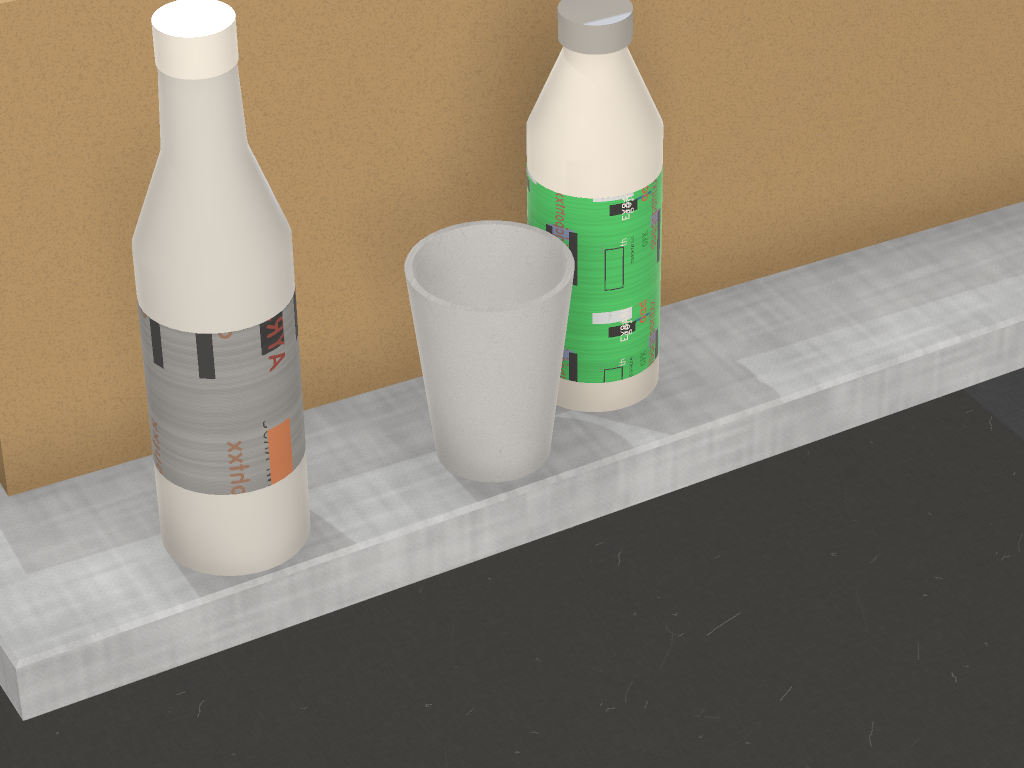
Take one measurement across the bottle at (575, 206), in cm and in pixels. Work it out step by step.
Real span ≈ 5.5 cm
Edge pixels: (527, 206), (661, 206)
Span in pixels = 661 - 527 = 134 px
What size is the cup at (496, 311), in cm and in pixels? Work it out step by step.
Real span ≈ 10.5 cm
Edge pixels: (481, 221), (525, 475)
Span in pixels = √((525 - 481)² + (475 - 221)²) = 258 px
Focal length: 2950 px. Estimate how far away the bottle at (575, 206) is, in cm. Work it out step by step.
Distance = focal length · real span / span in pixels = 2950 · 5.5 / 134 = 121.1 cm
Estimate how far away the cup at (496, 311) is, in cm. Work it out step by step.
Distance = focal length · real span / span in pixels = 2950 · 10.5 / 258 = 120.1 cm
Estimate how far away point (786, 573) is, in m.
2.42
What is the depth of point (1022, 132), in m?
1.36
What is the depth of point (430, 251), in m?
1.20
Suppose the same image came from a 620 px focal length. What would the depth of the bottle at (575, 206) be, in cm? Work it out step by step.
Distance = focal length · real span / span in pixels = 620 · 5.5 / 134 = 25.4 cm
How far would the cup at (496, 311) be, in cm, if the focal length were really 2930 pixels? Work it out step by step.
Distance = focal length · real span / span in pixels = 2930 · 10.5 / 258 = 119.2 cm
